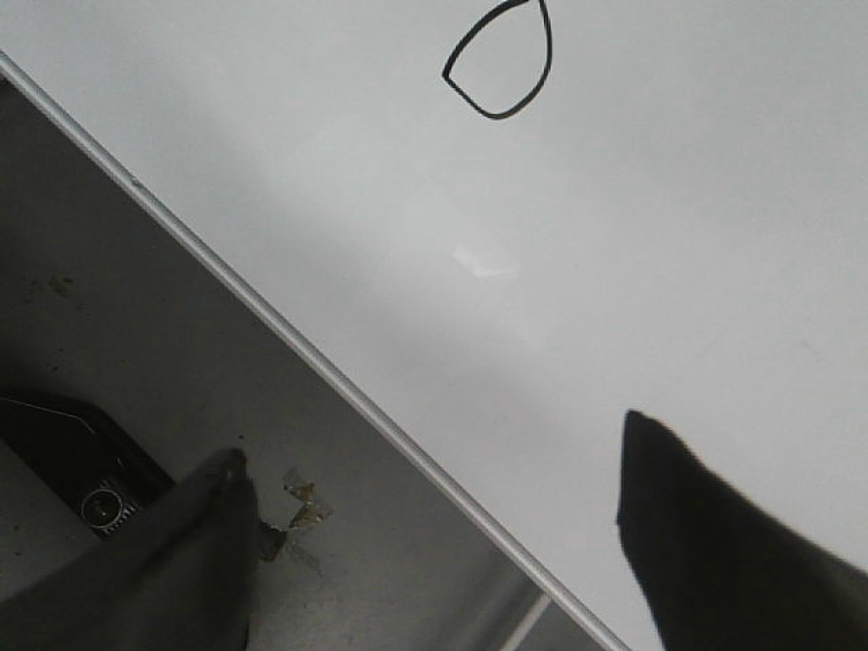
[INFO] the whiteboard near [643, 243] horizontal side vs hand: Right
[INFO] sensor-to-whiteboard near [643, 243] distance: 13.1 inches
